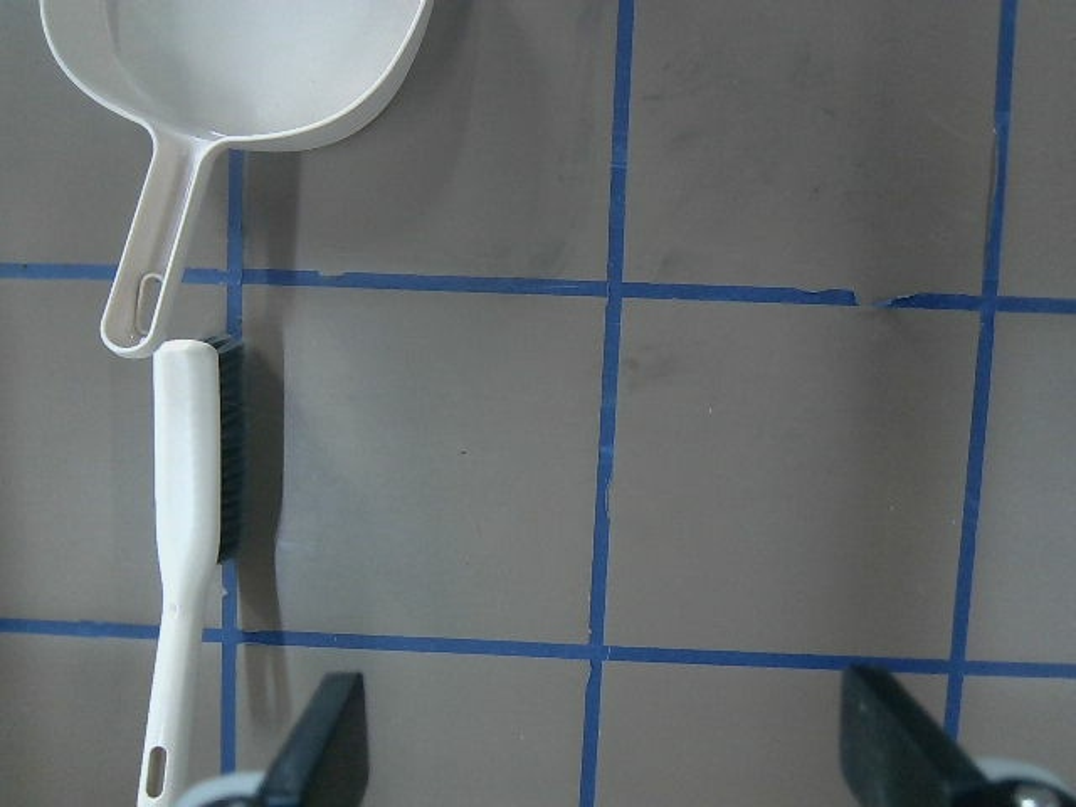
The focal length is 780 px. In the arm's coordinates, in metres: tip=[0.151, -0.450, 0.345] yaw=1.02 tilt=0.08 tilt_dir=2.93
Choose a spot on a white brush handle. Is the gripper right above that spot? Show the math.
White brush handle: at (185, 365)
Going straight down, the gripper lands at: (576, 483)
Error right in the image ≈ -0.225 m
Error up in the image ≈ 0.078 m
Image right, in the arm's axes = (cos(yaw), sin(yaw)) = (cos(1.02), sin(1.02)) = (0.523, 0.852)
Image up, in the arm's axes = (-sin(yaw), cos(yaw)) = (-0.852, 0.523)
Move = error right · image right + error up · image up = -0.225 · (0.523, 0.852) + 0.078 · (-0.852, 0.523) = (-0.184, -0.151) m
New position = tip + move = (0.151, -0.450) + (-0.184, -0.151) = (-0.033, -0.601) m
Length of the move = √((-0.184)² + (-0.151)²) = 0.238 m
Lined up (within 0.02 m)? 0.238 ≥ 0.02, so no
